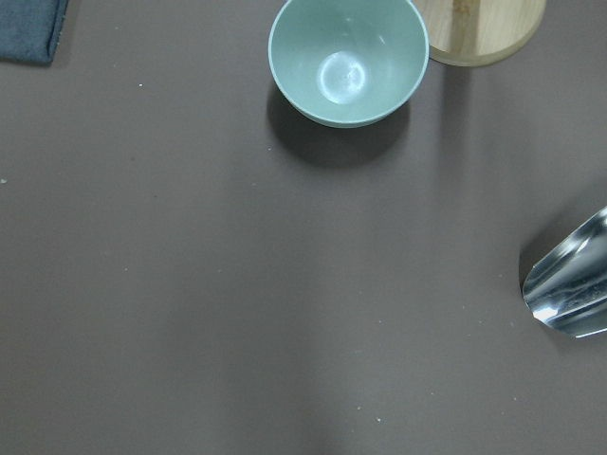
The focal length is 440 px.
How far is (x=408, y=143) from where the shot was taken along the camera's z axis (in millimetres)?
412

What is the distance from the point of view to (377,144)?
41.3cm

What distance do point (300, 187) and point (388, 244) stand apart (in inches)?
3.83

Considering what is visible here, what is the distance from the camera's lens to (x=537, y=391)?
378 mm

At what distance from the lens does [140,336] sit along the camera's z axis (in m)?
0.40

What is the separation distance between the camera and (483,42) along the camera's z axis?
16.27 inches

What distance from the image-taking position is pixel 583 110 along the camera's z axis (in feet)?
1.34

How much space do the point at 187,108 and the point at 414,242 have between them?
0.25 m

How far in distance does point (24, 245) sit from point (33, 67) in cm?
18.1

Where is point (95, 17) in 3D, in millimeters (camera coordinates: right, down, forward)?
(-213, -213, 446)

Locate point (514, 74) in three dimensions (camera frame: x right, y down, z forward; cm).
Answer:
(20.1, -14.4, 41.6)

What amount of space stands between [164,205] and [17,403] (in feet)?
0.73

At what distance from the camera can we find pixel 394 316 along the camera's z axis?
0.39 m

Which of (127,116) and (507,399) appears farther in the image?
(127,116)

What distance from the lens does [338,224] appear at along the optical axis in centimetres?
40.5

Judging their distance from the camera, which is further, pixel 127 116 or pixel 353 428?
pixel 127 116

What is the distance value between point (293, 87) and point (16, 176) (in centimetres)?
28.3

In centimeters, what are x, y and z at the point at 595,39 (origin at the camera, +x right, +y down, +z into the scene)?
(27.9, -17.9, 41.7)

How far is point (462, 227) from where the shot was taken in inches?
15.72

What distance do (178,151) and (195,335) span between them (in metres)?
0.17
